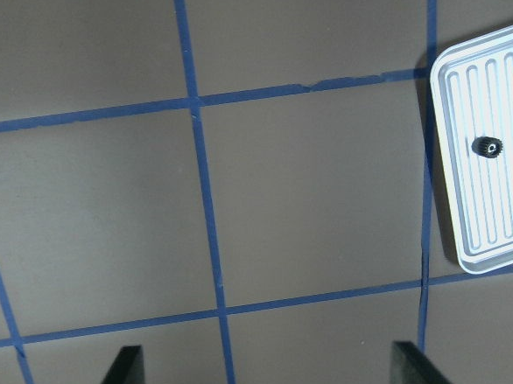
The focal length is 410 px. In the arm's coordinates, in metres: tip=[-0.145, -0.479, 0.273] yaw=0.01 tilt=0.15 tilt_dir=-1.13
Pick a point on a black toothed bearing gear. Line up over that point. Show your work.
Black toothed bearing gear: at (488, 147)
Where the gripper would land: (229, 196)
Gap right in the image ≈ 0.271 m
Gap up in the image ≈ 0.045 m
Image right, in the arm's axes = (cos(yaw), sin(yaw)) = (cos(0.01), sin(0.01)) = (1.000, 0.010)
Image up, in the arm's axes = (-sin(yaw), cos(yaw)) = (-0.010, 1.000)
Move = gap right · image right + gap up · image up = 0.271 · (1.000, 0.010) + 0.045 · (-0.010, 1.000) = (0.271, 0.048) m
Goal = tip + move = (-0.145, -0.479) + (0.271, 0.048) = (0.126, -0.431) m
Distance to move = √(0.271² + 0.048²) = 0.275 m
Lined up to begin with (within 0.02 m)? 0.275 ≥ 0.02, so no
